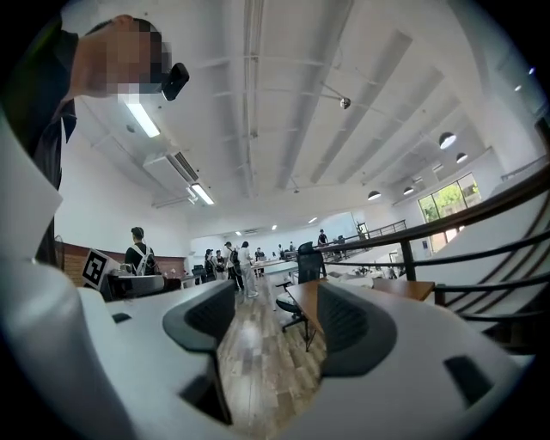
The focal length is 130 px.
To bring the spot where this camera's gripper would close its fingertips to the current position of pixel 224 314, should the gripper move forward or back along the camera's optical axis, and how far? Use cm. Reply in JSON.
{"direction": "back", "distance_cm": 3.8}

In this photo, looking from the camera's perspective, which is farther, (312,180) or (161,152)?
(312,180)

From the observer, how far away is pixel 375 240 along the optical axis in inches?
34.48

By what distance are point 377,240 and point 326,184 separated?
4.97 metres

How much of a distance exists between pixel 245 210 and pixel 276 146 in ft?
8.73

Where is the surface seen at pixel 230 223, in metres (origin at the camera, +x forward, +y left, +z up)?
(4.761, 1.652, -0.207)

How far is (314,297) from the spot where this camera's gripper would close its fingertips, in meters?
0.88

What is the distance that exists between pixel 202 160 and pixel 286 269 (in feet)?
10.18

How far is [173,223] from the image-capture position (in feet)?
12.46

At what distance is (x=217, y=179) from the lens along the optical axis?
11.842 ft

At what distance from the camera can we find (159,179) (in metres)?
2.10

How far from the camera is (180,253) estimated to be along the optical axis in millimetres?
3855

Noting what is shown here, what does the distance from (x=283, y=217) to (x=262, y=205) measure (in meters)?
0.93

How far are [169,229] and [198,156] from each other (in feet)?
8.71

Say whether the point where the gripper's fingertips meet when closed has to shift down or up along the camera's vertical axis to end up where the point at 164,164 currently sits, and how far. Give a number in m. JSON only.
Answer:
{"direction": "up", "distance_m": 0.993}

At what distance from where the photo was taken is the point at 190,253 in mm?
4348

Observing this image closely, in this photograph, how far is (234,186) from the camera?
4.25 metres

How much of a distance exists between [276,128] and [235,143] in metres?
0.96

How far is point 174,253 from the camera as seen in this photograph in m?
3.54

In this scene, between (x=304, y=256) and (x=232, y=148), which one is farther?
(x=232, y=148)

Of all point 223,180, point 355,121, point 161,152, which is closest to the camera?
point 161,152

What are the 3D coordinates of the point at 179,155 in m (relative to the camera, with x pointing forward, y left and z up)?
(1.750, 1.581, 1.025)

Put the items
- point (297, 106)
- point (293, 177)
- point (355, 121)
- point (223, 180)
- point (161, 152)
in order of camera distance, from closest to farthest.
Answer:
point (161, 152) < point (297, 106) < point (355, 121) < point (223, 180) < point (293, 177)

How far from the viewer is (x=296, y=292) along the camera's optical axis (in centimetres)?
96.9

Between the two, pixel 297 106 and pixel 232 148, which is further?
pixel 232 148

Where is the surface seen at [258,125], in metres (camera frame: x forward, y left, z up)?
(2.274, 0.323, 1.864)

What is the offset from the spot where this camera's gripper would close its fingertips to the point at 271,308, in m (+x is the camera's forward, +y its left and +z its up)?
(2.188, 0.040, -1.770)
